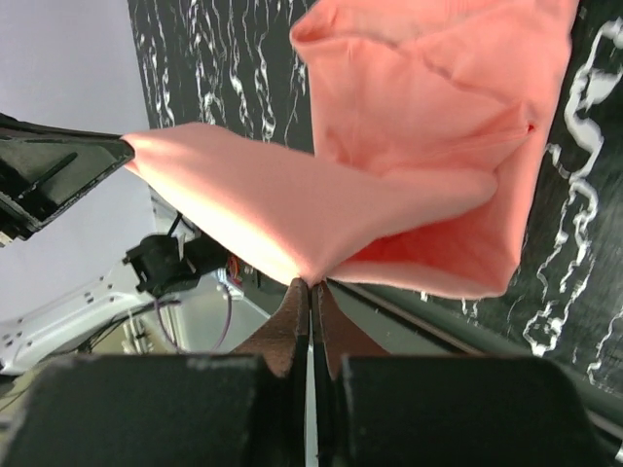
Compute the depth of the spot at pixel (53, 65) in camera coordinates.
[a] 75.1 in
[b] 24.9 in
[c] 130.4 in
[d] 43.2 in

[b] 24.9 in

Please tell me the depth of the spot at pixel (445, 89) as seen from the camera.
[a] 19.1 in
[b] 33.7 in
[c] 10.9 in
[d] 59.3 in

[c] 10.9 in

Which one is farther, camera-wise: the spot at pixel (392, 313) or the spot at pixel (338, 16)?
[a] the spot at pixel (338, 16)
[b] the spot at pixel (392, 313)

[b] the spot at pixel (392, 313)

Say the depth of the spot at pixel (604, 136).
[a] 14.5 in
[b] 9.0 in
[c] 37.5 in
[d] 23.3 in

[b] 9.0 in

